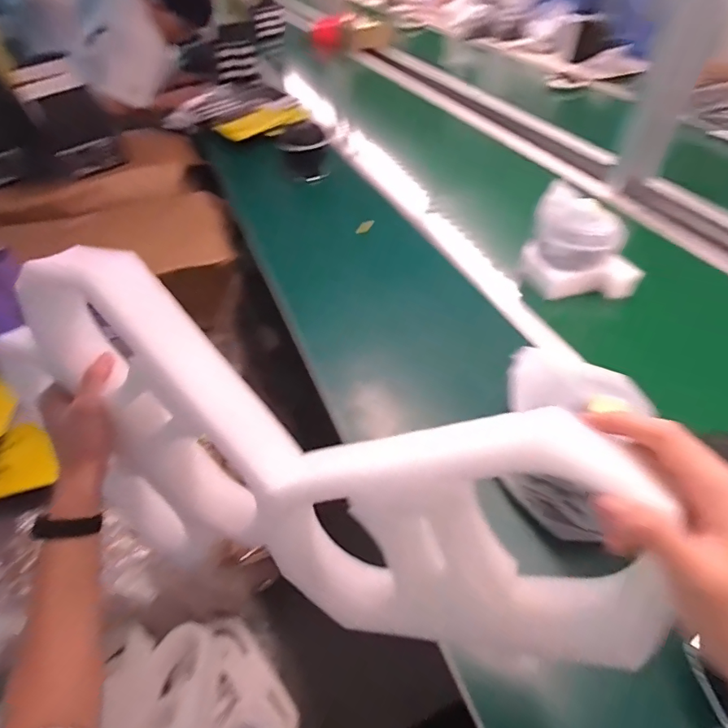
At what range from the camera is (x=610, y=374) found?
1.749 ft

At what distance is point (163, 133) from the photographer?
129.8cm

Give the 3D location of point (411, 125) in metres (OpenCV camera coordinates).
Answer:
(0.188, -0.935, 1.740)

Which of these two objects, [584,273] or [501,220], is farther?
[501,220]

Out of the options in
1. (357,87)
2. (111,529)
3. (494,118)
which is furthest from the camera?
(357,87)

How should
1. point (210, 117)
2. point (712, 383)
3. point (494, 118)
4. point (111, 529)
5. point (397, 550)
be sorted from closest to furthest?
1. point (397, 550)
2. point (111, 529)
3. point (712, 383)
4. point (210, 117)
5. point (494, 118)

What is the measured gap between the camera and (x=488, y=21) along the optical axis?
6.372 ft

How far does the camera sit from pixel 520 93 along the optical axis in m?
1.864

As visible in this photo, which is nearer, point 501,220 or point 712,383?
point 712,383

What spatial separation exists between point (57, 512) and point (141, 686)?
1.837 feet

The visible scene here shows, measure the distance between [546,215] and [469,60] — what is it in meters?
1.698

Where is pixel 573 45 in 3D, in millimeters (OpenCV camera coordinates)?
(787, -1201, 1670)

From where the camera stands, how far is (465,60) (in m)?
2.053

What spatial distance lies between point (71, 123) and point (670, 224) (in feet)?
4.670

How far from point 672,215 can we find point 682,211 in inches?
0.77

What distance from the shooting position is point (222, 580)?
0.850 metres

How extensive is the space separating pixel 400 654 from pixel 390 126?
1.816 meters

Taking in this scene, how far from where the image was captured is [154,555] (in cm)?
77.2

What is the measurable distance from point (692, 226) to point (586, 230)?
43.5cm

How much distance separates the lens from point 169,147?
1296 millimetres

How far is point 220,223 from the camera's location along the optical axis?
108.4cm

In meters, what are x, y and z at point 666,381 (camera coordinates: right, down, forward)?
(0.659, 0.035, 1.004)

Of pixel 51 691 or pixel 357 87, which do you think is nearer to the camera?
pixel 51 691
